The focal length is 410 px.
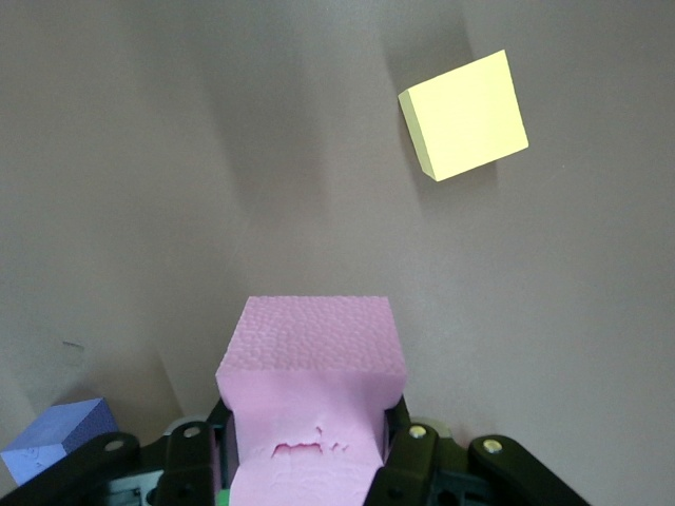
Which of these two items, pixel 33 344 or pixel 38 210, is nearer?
pixel 38 210

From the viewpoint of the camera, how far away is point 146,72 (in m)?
0.306

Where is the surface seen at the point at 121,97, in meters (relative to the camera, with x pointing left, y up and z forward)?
(0.169, 0.123, 0.312)

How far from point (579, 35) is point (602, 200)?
125 millimetres

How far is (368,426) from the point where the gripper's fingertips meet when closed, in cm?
2.8

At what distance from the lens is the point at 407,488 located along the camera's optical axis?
0.281 ft

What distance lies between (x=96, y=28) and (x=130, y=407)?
1.088ft

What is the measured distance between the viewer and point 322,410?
14.2cm

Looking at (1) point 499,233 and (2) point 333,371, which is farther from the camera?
(1) point 499,233

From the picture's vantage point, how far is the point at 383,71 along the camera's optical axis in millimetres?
301

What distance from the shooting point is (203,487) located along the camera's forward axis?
8.6cm

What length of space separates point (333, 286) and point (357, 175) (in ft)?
0.315

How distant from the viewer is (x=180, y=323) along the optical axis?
14.49 inches

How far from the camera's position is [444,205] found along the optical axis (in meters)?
0.329

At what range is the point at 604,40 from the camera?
290mm

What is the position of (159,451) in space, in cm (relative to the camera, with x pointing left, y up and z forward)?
(5.1, -5.5, 11.4)

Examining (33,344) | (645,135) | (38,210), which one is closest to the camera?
(645,135)

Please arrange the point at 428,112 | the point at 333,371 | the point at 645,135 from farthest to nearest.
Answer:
the point at 645,135
the point at 428,112
the point at 333,371

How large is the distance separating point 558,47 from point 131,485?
35.2 cm

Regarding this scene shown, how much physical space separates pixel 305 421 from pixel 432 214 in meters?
0.227

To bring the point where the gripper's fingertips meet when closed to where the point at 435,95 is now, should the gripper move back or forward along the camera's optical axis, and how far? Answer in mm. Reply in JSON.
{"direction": "forward", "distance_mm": 82}

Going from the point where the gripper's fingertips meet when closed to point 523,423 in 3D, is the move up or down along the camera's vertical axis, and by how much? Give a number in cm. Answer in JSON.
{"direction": "down", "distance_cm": 9.7}

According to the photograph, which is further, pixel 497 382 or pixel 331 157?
pixel 497 382

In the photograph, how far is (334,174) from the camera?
0.324m

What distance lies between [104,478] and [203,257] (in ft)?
0.868

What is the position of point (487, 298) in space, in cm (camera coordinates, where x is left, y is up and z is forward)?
(-12.7, -3.6, 35.2)

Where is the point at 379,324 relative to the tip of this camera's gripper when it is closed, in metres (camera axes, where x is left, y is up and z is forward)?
(-0.026, 0.035, 0.005)
